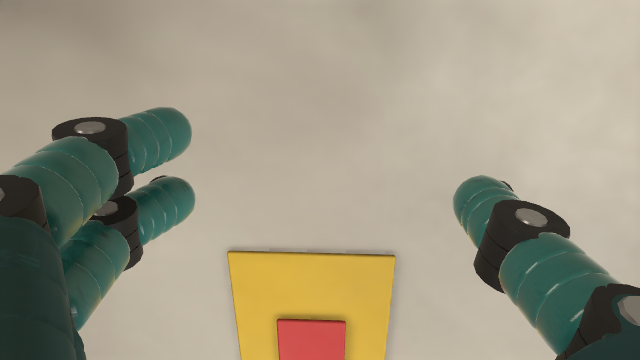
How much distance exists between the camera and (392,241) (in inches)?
8.48

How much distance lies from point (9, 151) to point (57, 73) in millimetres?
52

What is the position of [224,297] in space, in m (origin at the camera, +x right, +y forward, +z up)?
(-0.055, 0.239, -0.068)

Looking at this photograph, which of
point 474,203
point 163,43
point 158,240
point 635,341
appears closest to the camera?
point 635,341

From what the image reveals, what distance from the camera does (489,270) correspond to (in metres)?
0.106

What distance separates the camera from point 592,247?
212 mm

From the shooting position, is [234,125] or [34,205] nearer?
[34,205]

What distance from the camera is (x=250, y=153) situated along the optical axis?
0.195 meters

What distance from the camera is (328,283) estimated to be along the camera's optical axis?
227 millimetres

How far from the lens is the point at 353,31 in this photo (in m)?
0.168

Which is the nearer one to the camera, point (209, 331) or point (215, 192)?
point (215, 192)

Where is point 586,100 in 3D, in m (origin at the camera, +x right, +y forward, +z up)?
(0.114, 0.177, 0.034)

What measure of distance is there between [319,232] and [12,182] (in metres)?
0.153

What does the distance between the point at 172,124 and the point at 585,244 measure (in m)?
0.208

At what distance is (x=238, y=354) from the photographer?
0.261 metres

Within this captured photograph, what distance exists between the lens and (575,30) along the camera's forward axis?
16.4 centimetres

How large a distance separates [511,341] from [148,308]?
0.217m

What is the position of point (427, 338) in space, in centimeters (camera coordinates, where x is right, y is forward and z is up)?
(6.4, 24.8, -9.5)

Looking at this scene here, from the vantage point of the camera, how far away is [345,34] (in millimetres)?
168

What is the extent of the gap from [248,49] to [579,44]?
0.135 meters

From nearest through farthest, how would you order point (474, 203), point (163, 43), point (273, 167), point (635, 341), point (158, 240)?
point (635, 341), point (474, 203), point (163, 43), point (273, 167), point (158, 240)

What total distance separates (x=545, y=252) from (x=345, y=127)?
11.0 cm

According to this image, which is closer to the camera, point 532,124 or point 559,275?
point 559,275
